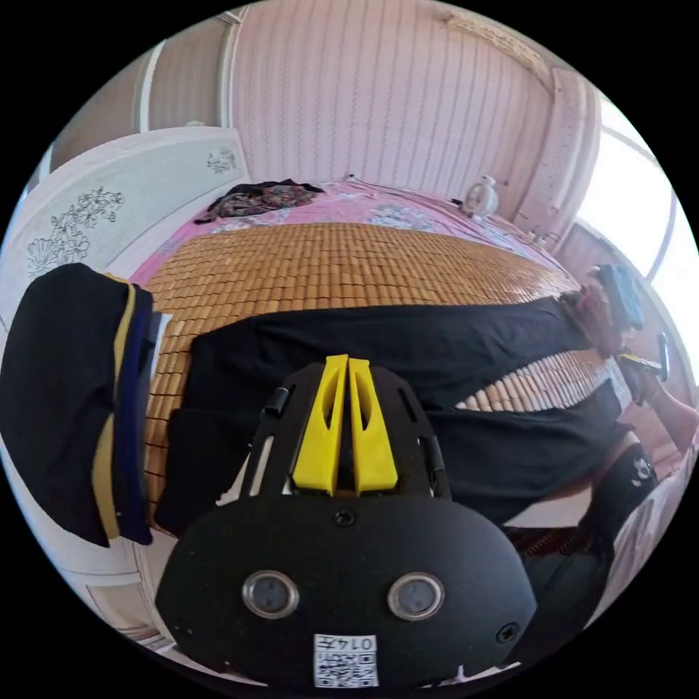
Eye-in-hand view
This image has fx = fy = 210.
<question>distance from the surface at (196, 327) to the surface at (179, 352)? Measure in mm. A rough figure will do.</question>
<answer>61 mm</answer>
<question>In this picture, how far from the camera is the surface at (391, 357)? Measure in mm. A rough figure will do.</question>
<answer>316 mm</answer>
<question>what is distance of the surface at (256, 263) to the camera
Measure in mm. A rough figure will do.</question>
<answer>464 mm</answer>
